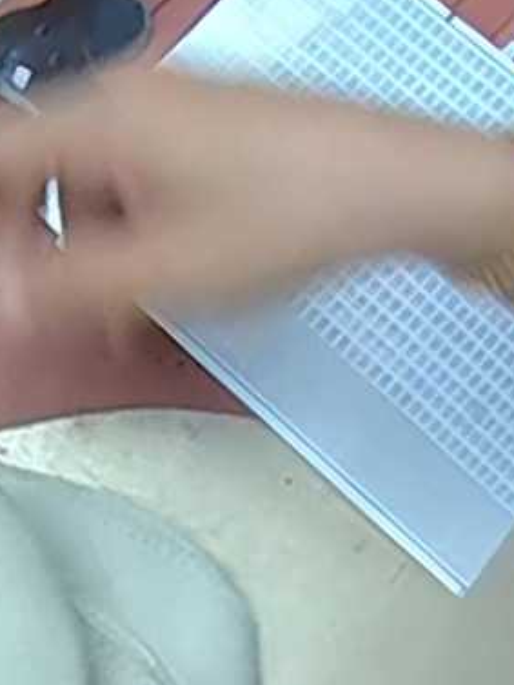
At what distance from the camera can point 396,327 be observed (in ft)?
1.423

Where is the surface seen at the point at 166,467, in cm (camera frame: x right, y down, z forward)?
(-3.2, 4.3, 44.0)

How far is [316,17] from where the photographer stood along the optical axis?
43.5cm

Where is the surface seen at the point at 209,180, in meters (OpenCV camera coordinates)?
(-0.011, -0.039, 0.291)

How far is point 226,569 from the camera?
436 millimetres

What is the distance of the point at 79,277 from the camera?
309mm

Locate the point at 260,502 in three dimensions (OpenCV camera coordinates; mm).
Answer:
(1, 55, 441)

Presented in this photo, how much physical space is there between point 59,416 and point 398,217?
18.6 cm

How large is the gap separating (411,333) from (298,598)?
9.9 centimetres

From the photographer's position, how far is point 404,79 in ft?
1.434

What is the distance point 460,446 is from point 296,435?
5.9 cm

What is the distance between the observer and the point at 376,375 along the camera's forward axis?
433mm

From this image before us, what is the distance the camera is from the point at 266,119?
29.8 centimetres

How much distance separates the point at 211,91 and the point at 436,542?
203 millimetres

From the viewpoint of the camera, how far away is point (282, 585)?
43.7 cm

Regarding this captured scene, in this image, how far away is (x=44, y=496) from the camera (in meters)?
0.396
